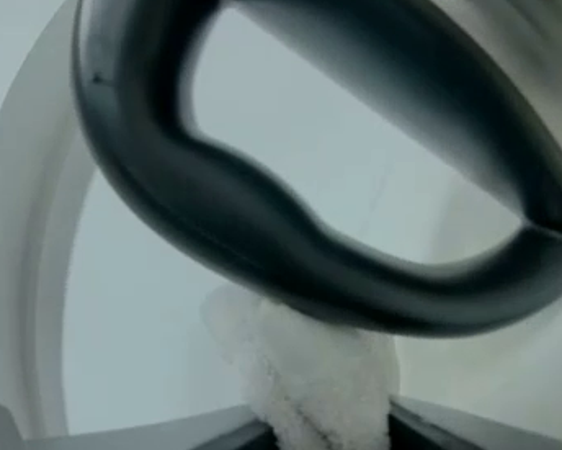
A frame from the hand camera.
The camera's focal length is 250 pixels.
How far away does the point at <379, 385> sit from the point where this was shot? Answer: 2.4 inches
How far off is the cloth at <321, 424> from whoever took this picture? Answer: 2.3 inches
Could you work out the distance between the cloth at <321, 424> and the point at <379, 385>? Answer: 0.9 inches
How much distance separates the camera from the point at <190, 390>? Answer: 17.2 inches
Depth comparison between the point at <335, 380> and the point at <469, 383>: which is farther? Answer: The point at <469, 383>
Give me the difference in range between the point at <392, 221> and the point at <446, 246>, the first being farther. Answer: 5.6 inches
